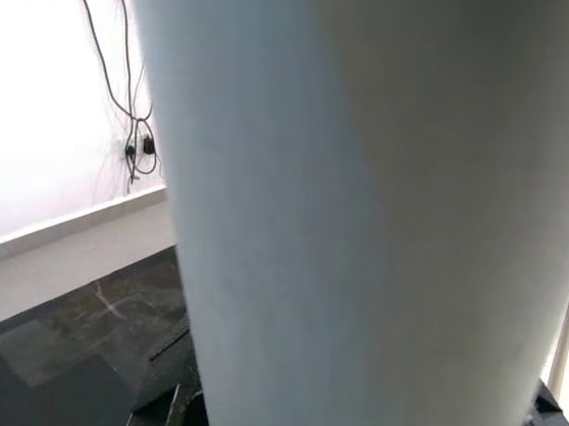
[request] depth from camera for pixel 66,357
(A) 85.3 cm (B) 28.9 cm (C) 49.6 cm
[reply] (B)
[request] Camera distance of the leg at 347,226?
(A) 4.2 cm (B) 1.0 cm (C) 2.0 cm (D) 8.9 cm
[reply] (A)
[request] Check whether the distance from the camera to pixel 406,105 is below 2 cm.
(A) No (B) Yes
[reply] (A)
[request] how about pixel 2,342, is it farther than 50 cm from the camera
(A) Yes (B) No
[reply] (B)
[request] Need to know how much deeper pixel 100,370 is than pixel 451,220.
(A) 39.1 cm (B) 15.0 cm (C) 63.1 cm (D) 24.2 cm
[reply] (D)
